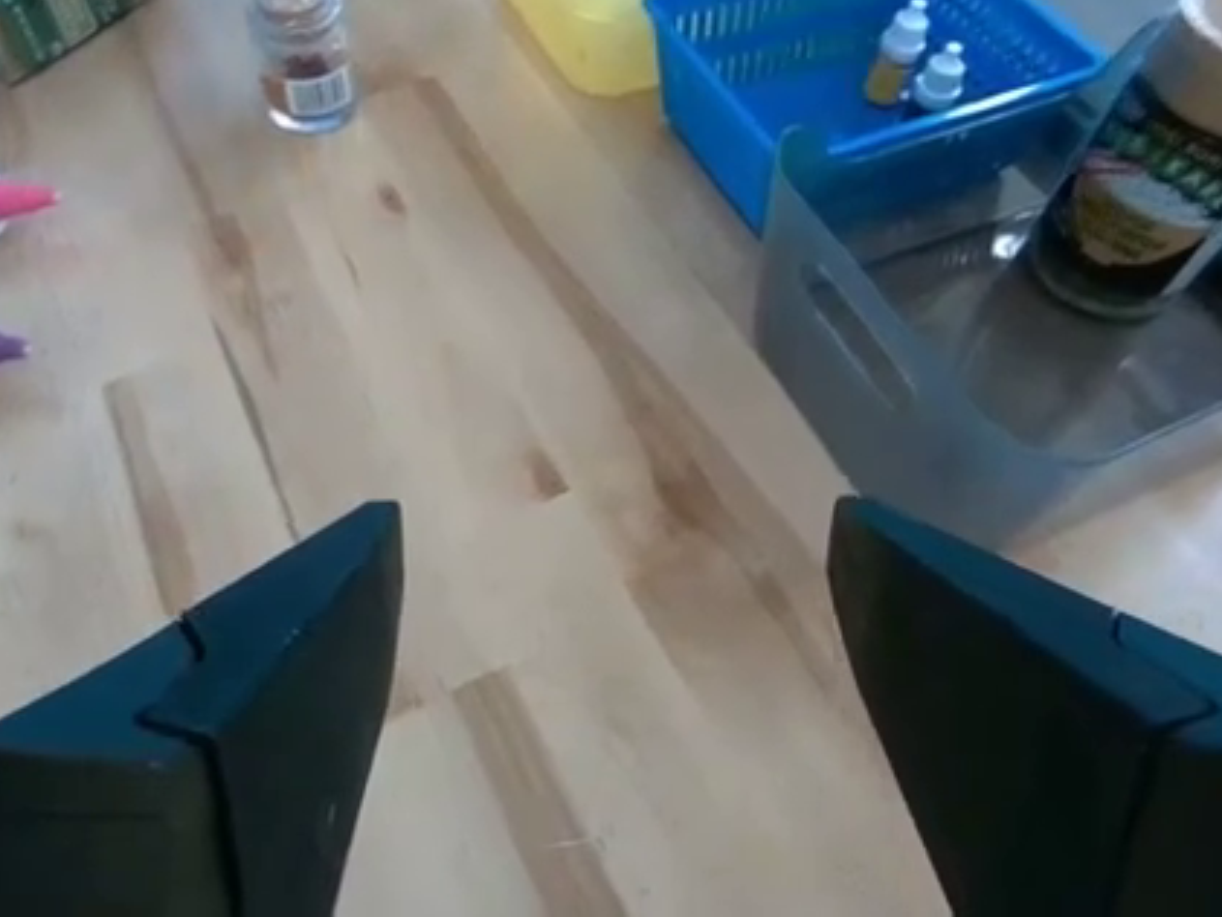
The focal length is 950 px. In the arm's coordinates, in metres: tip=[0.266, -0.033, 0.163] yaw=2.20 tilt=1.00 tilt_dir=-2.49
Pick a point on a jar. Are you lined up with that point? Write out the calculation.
Jar: at (300, 18)
Where the gripper would land if lowered vertically: (607, 851)
Error right in the image ≈ -0.115 m
Error up in the image ≈ 0.294 m
Image right, in the arm's axes = (cos(yaw), sin(yaw)) = (cos(2.20), sin(2.20)) = (-0.589, 0.808)
Image up, in the arm's axes = (-sin(yaw), cos(yaw)) = (-0.808, -0.589)
Move = error right × image right + error up × image up = -0.115 × (-0.589, 0.808) + 0.294 × (-0.808, -0.589) = (-0.170, -0.266) m
Target = tip + move = (0.266, -0.033) + (-0.170, -0.266) = (0.096, -0.299) m
Distance to move = √((-0.170)² + (-0.266)²) = 0.316 m
Lined up (within 0.02 m)? 0.316 ≥ 0.02, so no
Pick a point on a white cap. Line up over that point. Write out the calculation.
White cap: at (907, 36)
Where the gripper would land if lowered vertically: (607, 851)
Error right in the image ≈ 0.137 m
Error up in the image ≈ 0.307 m
Image right, in the arm's axes = (cos(yaw), sin(yaw)) = (cos(2.20), sin(2.20)) = (-0.589, 0.808)
Image up, in the arm's axes = (-sin(yaw), cos(yaw)) = (-0.808, -0.589)
Move = error right × image right + error up × image up = 0.137 × (-0.589, 0.808) + 0.307 × (-0.808, -0.589) = (-0.329, -0.070) m
Target = tip + move = (0.266, -0.033) + (-0.329, -0.070) = (-0.063, -0.103) m
Distance to move = √((-0.329)² + (-0.070)²) = 0.336 m
Lined up to begin with (within 0.02 m)? 0.336 ≥ 0.02, so no
